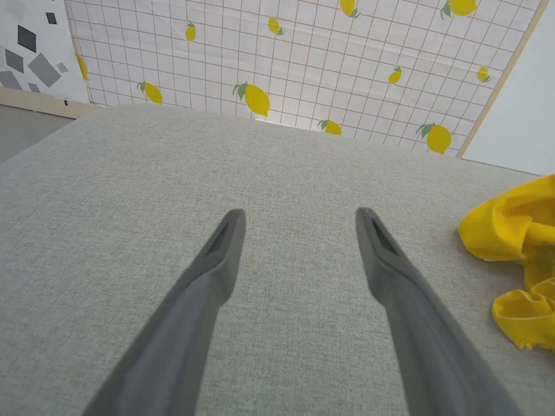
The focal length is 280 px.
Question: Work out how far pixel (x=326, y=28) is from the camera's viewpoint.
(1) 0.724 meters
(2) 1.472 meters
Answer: 1

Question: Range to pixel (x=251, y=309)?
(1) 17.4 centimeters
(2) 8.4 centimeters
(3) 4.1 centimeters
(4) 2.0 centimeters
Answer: 1

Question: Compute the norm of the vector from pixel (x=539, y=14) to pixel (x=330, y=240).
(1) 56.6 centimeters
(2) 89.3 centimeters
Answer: 2

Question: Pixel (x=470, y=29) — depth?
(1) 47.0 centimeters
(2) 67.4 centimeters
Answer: 2

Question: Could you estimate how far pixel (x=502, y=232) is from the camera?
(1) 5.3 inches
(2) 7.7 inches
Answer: 2

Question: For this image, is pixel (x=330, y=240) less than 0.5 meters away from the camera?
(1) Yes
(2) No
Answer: 1

